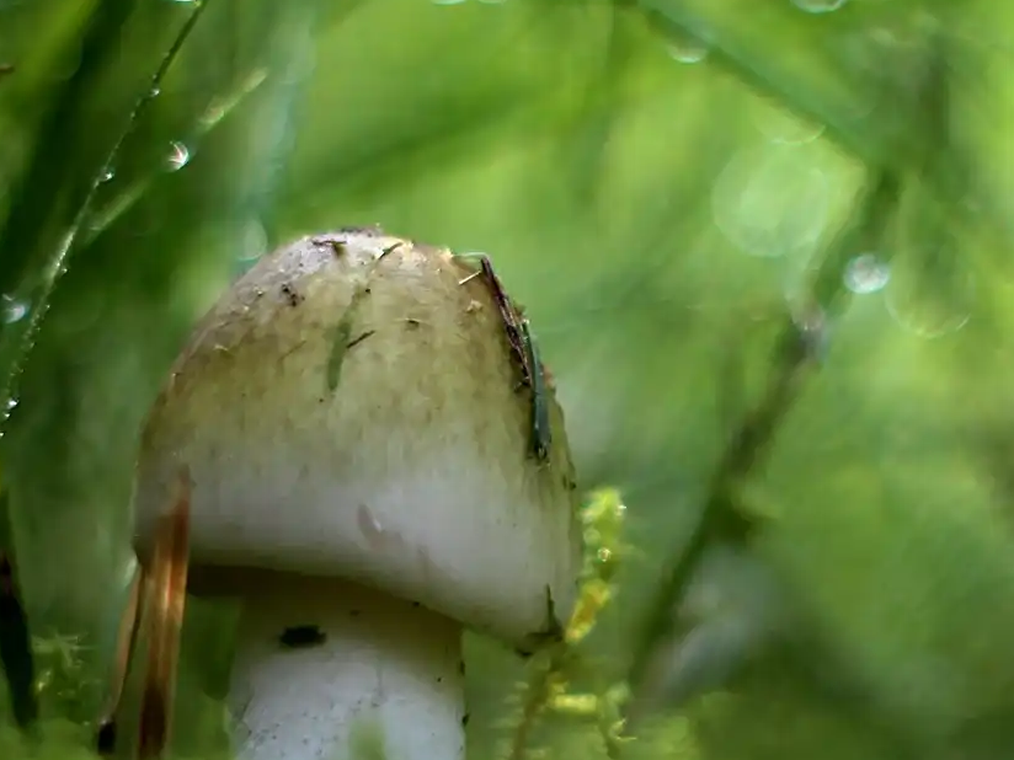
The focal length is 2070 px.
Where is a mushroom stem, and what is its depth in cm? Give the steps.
Pixel: (346, 691)
Endpoints: (236, 637), (464, 748)
Apparent span = sqrt((464 - 236)^2 + (748 - 637)^2) = 254 px
True span ≈ 2.4 cm
Distance from the camera = focal length * true span / apparent span = 2070 * 2.4 / 254 = 19.6 cm
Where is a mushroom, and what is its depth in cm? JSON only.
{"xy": [367, 502], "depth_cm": 18.0}
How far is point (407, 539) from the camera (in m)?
0.182
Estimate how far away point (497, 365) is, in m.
0.192
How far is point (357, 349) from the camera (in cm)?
18.4
